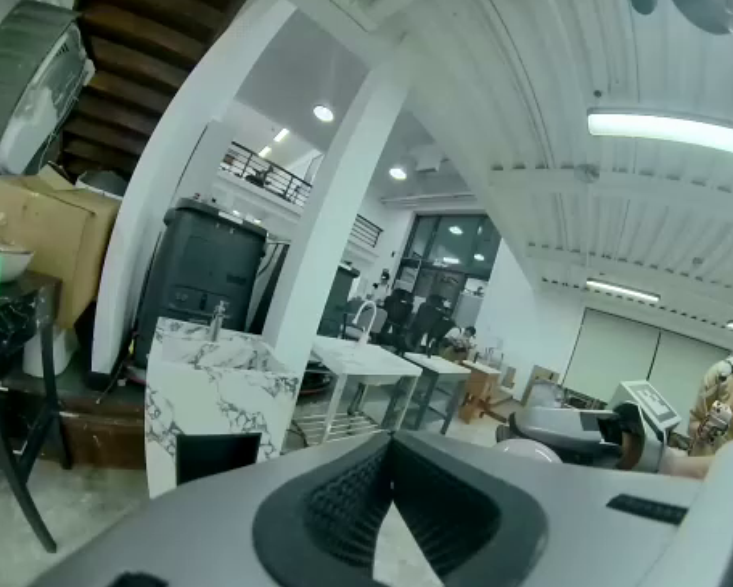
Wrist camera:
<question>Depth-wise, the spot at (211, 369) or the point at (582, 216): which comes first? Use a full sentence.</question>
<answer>The spot at (211, 369) and the point at (582, 216) differ in depth, and the closer of them is the spot at (211, 369).</answer>
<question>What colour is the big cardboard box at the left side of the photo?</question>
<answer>The cardboard box is brown.</answer>
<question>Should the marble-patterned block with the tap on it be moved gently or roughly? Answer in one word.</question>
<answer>Gently</answer>
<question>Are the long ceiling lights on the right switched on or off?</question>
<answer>Switched on</answer>
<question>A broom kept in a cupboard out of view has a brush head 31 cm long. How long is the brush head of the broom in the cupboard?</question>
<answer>The broom's brush head is 31 cm long.</answer>
